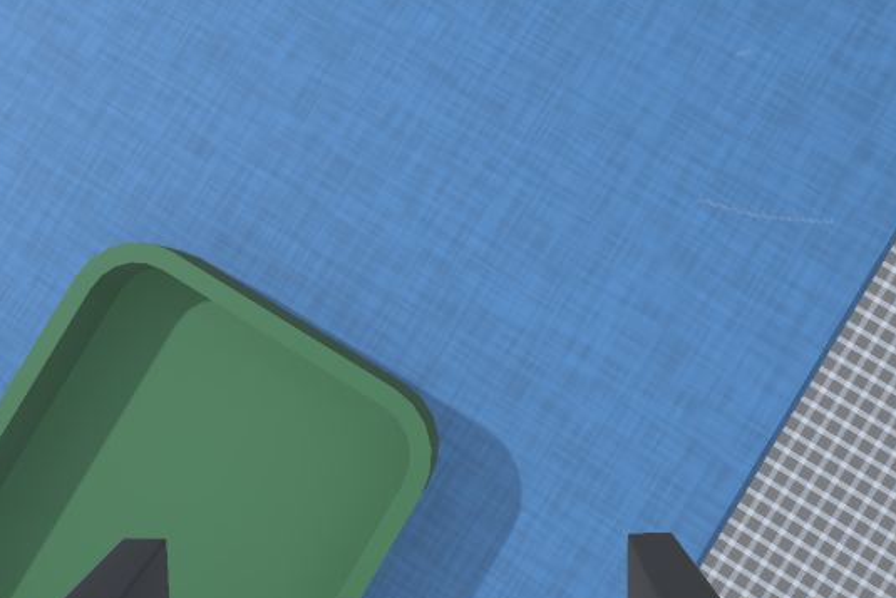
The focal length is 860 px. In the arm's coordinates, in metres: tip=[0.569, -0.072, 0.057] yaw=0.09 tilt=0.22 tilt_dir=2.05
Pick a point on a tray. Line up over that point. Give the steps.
Tray: at (175, 463)
Spot straight below the gripper: (422, 527)
Gap right in the image ≈ -0.059 m
Gap up in the image ≈ 0.014 m
Image right, in the arm's axes = (cos(yaw), sin(yaw)) = (cos(0.09), sin(0.09)) = (0.996, 0.090)
Image up, in the arm's axes = (-sin(yaw), cos(yaw)) = (-0.090, 0.996)
Move = gap right × image right + gap up × image up = -0.059 × (0.996, 0.090) + 0.014 × (-0.090, 0.996) = (-0.060, 0.009) m
New position = tip + move = (0.569, -0.072) + (-0.060, 0.009) = (0.509, -0.063) m
Distance to move = √((-0.060)² + 0.009²) = 0.061 m
Already lined up (within 0.02 m)? 0.061 ≥ 0.02, so no
